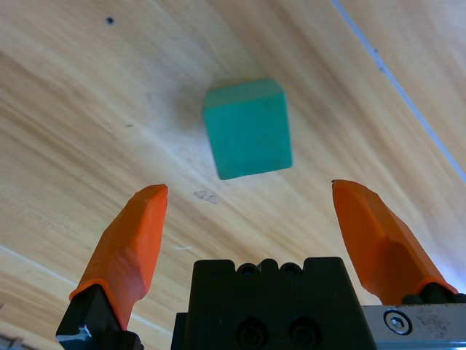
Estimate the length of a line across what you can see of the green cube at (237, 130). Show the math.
Actual span ~ 3.9 cm
Opposite edges: (209, 136), (287, 121)
Apparent span = sqrt((287 - 209)**2 + (136 - 121)**2) = 79 px
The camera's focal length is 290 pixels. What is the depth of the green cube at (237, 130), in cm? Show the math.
Depth = focal length * actual span / apparent span = 290 * 3.9 / 79 = 14.3 cm
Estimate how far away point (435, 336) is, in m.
0.062
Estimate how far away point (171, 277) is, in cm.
24.7
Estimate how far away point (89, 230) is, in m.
0.220
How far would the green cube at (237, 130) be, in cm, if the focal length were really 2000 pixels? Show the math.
Depth = focal length * actual span / apparent span = 2000 * 3.9 / 79 = 98.7 cm
